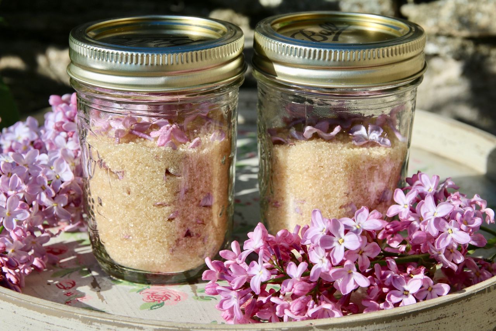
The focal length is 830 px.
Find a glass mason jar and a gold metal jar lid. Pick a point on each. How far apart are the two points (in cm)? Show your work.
Glass mason jar: at (157, 141), depth ≈ 34.1 cm
Gold metal jar lid: at (156, 53), depth ≈ 32.8 cm
Gap in the image plane ≈ 3.4 cm
Depth gap = 34.1 - 32.8 = 1.3 cm
Total distance = √(gap in the image plane² + depth gap²) = √(3.4² + 1.3²) = 3.6 cm
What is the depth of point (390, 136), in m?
0.36
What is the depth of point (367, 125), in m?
0.36
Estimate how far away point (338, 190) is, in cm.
35.8
